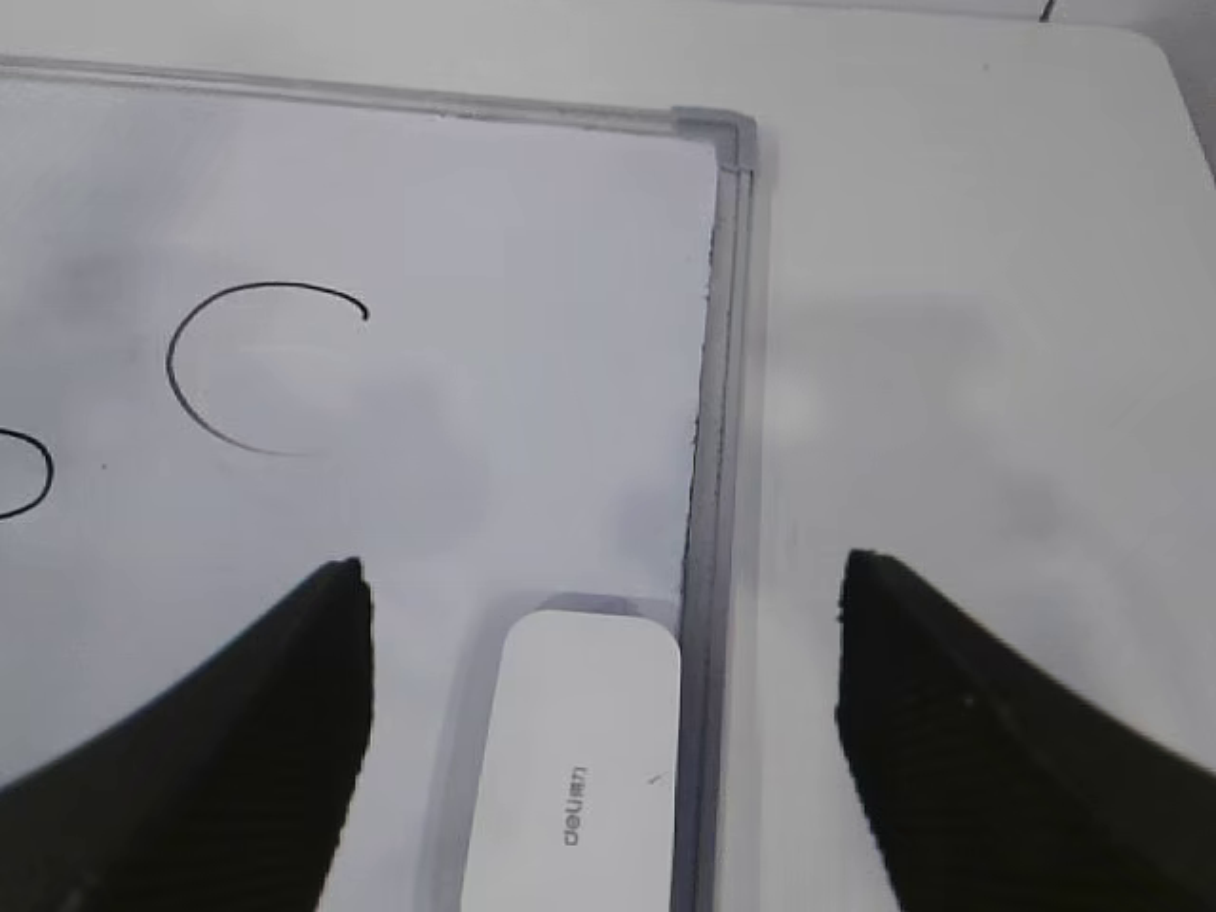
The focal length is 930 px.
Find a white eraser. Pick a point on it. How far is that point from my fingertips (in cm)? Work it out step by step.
Where the fingertips would meet: at (603, 617), depth ≈ 12.1 cm
White eraser: at (576, 797), depth ≈ 28.8 cm
Forward = object depth - fingertip depth = 28.8 - 12.1 = 16.7 cm
Right of the fingertips ≈ -1.0 cm
Down from the fingertips ≈ 9.0 cm
Distance = sqrt(forward^2 + right^2 + down^2) = sqrt(16.7^2 + (-1.0)^2 + 9.0^2) = 19.0 cm
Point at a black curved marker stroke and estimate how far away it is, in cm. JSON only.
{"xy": [306, 285], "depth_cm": 44.5}
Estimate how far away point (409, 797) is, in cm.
32.1
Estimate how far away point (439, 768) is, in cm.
32.6
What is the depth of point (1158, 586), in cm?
37.0
